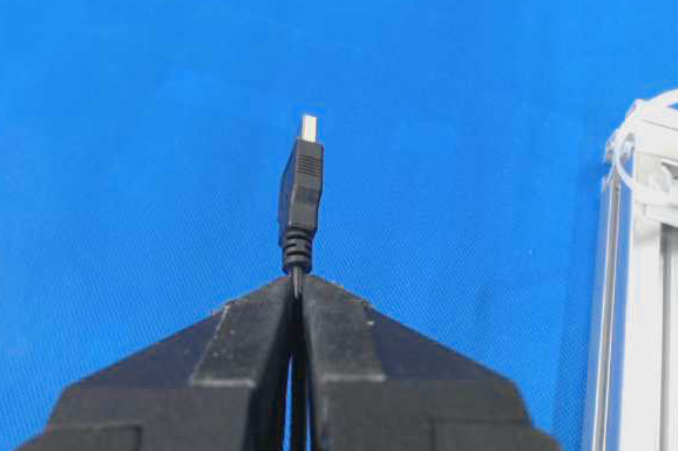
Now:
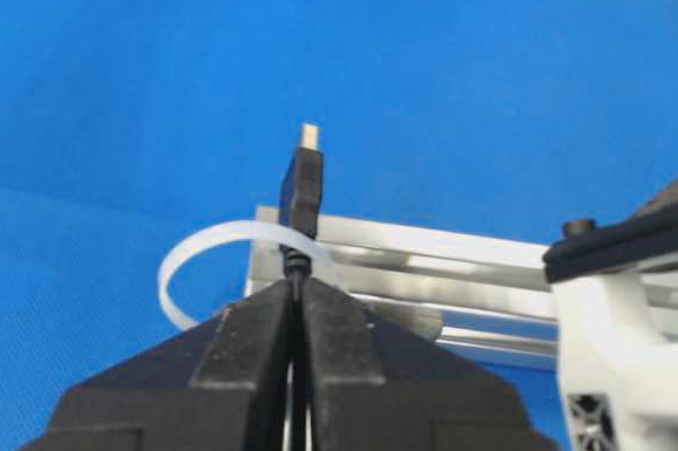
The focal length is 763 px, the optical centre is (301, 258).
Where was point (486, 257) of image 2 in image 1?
out of view
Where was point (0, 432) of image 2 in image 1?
[435, 235]
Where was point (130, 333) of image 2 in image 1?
[520, 184]
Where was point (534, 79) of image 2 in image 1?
out of view
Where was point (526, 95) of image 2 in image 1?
out of view
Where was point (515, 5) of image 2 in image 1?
out of view
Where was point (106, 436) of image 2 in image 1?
on the gripper
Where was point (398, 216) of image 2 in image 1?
out of view
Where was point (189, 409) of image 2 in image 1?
on the gripper
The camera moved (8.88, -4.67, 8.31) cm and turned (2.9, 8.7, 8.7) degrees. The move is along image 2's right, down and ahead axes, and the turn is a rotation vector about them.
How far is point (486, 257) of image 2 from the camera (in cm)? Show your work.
Match in image 1: out of view, so can't triangulate
Depth ≈ 23.2 cm
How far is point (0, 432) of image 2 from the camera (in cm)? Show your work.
Match in image 1: (435, 235)
Lens distortion: small
Without the rotation = (435, 235) rotated by (-2.9, -8.7, -8.7) degrees = (316, 263)
Shift in x = 316 - 0 = 316 px
Pixels from centre = 316 - 301 = 15 px
Depth = (focal length · move right - pixels from centre · move ahead) / shift = (763 · 8.88 - 15 · 8.31) / 316 = (6775.44 - 124.65) / 316 = 6650.79 / 316 = 21.0 cm
